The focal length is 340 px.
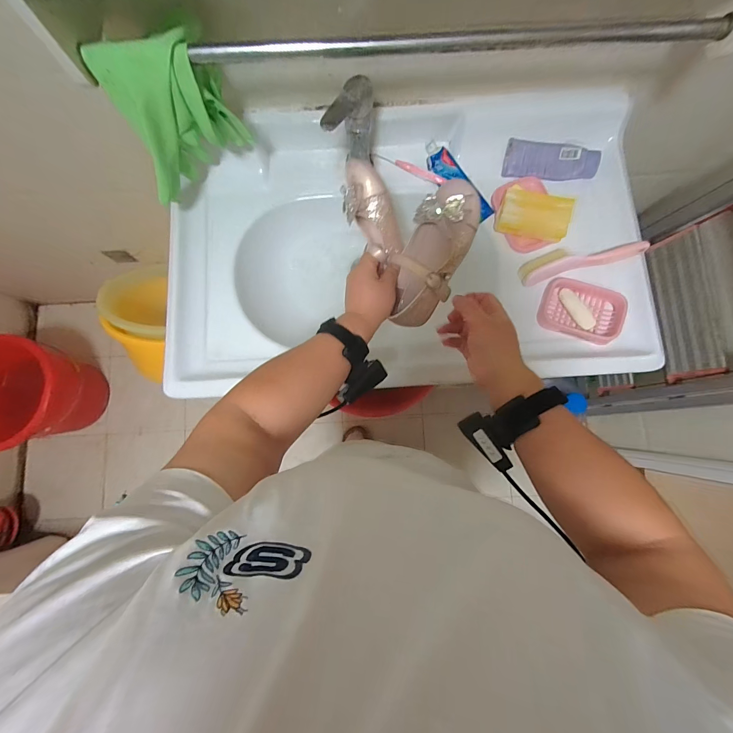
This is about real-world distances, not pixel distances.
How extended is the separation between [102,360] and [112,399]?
7.06 inches

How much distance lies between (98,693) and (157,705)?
2.1 centimetres

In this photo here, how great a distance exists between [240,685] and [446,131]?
74.0 centimetres

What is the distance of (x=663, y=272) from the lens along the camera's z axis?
0.818 m

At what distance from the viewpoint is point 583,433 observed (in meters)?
0.326

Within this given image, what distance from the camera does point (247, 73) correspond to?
0.527 metres

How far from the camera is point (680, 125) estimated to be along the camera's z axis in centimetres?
75.2

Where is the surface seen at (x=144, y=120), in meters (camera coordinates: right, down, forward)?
(-0.282, -0.312, 0.432)

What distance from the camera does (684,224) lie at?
2.490ft

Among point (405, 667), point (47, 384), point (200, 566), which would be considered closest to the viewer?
point (405, 667)

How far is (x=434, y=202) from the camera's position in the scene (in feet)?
1.440

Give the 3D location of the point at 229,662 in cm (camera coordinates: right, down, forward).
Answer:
(-5.7, 12.2, 14.1)

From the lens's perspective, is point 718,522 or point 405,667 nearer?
point 405,667

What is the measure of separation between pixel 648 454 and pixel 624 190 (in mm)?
831

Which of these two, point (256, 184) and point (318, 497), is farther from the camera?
point (256, 184)

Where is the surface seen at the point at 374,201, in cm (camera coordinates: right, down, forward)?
(1.1, -21.4, 44.2)

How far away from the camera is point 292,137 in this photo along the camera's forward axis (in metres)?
0.602

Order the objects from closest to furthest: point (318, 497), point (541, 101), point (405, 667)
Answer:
point (405, 667) < point (318, 497) < point (541, 101)

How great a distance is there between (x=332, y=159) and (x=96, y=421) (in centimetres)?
133.6

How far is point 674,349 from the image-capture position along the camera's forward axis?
0.814m

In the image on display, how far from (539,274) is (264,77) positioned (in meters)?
0.546

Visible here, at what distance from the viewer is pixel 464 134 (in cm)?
60.4

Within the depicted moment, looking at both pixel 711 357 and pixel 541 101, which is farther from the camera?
pixel 711 357
